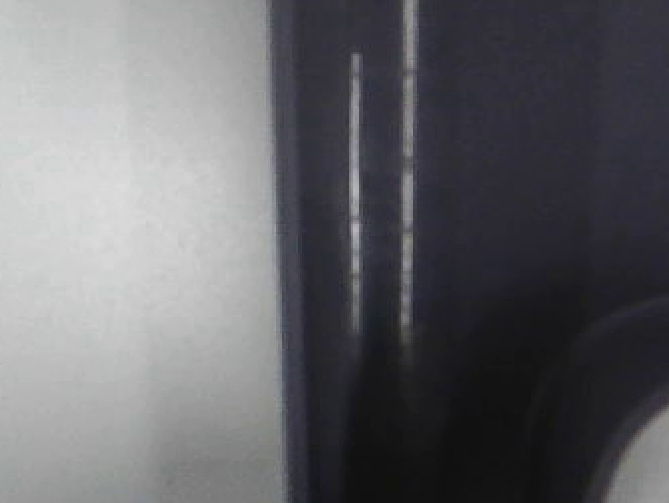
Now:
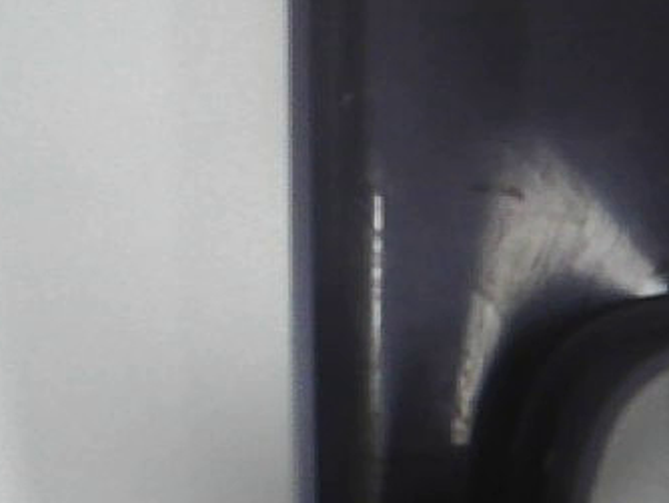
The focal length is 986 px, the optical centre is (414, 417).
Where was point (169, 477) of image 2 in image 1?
[141, 478]
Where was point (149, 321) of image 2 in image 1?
[124, 305]
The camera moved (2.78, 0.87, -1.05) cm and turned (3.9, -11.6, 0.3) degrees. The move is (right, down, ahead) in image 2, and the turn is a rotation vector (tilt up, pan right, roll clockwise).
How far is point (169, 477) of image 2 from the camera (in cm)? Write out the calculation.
Same point in image 1: (141, 478)
Lens distortion: small
With the camera's turn undone = (141, 478) rotated by (-3.9, 11.6, -0.3) degrees = (347, 544)
Disparity in x = 347 - 169 = 178 px
Pixels from centre = 347 - 414 = -67 px
Depth = (focal length * move right - pixels from centre * move ahead) / disparity = (986 * 2.78 - (-67) * (-1.05)) / 178 = (2741.08 - 70.35) / 178 = 2670.73 / 178 = 15.0 cm
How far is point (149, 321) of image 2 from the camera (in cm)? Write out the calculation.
Same point in image 1: (124, 305)
Lens distortion: small
With the camera's turn undone = (124, 305) rotated by (-3.9, 11.6, -0.3) degrees = (332, 377)
Disparity in x = 332 - 149 = 183 px
Pixels from centre = 332 - 414 = -82 px
Depth = (focal length * move right - pixels from centre * move ahead) / disparity = (986 * 2.78 - (-82) * (-1.05)) / 183 = (2741.08 - 86.1) / 183 = 2654.98 / 183 = 14.5 cm
